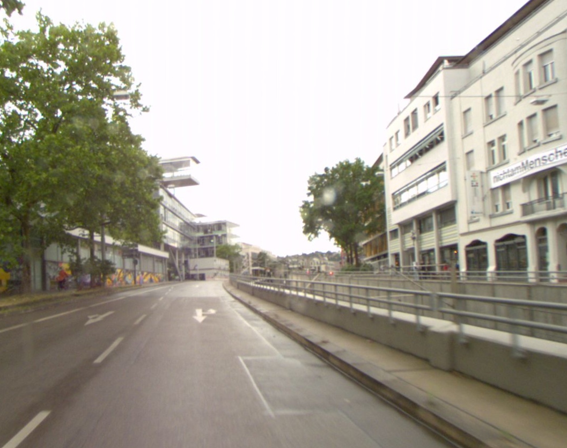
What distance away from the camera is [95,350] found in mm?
9752

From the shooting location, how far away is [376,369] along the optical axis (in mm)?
7482

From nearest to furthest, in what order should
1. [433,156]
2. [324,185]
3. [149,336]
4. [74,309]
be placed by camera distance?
[149,336], [74,309], [433,156], [324,185]

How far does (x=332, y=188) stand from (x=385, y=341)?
221ft

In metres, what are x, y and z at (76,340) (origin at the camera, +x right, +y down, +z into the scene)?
(-5.14, 2.88, 11.15)

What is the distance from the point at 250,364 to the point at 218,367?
2.03 ft

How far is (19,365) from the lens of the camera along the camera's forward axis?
26.4 feet

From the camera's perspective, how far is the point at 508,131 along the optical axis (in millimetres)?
38640

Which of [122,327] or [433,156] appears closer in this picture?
[122,327]

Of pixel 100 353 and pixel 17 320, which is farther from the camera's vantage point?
pixel 17 320

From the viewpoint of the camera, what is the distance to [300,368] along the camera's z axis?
26.9 feet

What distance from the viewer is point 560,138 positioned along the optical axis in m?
33.1

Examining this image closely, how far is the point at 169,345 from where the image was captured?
33.9 ft

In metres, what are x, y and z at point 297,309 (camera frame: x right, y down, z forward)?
(0.29, 2.68, 15.36)

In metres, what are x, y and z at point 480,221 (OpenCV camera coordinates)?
(14.55, 0.08, 41.80)

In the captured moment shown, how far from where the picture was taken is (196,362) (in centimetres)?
842

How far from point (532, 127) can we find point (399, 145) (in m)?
22.9

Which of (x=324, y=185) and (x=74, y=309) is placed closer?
(x=74, y=309)

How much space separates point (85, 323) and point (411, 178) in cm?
4399

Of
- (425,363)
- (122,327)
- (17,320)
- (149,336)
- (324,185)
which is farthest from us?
(324,185)

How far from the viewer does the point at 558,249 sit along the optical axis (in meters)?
33.7

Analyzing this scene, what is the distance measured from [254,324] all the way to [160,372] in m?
6.92

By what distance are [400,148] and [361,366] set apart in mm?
51589
